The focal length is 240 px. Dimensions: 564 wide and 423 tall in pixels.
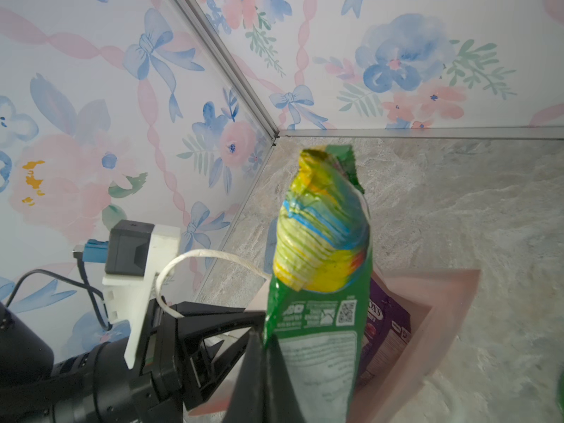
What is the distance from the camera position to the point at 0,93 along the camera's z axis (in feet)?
1.090

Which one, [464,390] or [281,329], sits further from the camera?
[464,390]

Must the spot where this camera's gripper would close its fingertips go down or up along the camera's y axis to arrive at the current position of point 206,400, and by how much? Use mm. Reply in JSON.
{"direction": "down", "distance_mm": 94}

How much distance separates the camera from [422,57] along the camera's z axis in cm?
43.0

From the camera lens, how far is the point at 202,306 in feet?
0.684

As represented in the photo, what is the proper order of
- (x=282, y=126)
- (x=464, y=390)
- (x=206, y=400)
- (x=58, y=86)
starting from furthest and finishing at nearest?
1. (x=282, y=126)
2. (x=58, y=86)
3. (x=464, y=390)
4. (x=206, y=400)

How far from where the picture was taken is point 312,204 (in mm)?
81

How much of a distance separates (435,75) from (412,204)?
0.218m

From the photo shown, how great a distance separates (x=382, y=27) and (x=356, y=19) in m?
0.046

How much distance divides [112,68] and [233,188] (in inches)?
15.58

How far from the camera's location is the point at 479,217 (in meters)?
0.407

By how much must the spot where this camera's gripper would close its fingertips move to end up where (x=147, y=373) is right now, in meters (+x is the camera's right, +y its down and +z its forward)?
(-0.077, 0.046, 0.051)

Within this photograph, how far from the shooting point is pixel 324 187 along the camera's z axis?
82 millimetres

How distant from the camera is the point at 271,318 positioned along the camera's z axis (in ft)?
0.274

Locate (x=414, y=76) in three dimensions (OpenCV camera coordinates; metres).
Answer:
(0.244, -0.236, 0.463)

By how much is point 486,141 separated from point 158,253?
55.7 cm

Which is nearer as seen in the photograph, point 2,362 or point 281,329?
point 281,329

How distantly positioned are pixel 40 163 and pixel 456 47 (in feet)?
2.335

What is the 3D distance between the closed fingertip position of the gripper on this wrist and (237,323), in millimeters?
125

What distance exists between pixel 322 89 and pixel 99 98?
47.4 cm

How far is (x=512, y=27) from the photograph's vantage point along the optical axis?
0.354 meters

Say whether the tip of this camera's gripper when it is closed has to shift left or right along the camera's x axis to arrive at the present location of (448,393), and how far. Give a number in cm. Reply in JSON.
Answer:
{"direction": "right", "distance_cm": 22.8}

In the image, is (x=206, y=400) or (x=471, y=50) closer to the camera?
(x=206, y=400)

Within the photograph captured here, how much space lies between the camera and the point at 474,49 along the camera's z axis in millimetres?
391

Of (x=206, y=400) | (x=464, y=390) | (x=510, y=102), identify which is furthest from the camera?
(x=510, y=102)

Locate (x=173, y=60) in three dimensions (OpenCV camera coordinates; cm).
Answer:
(-25.1, -32.8, 53.2)

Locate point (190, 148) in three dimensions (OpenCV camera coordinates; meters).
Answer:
(-0.240, -0.154, 0.603)
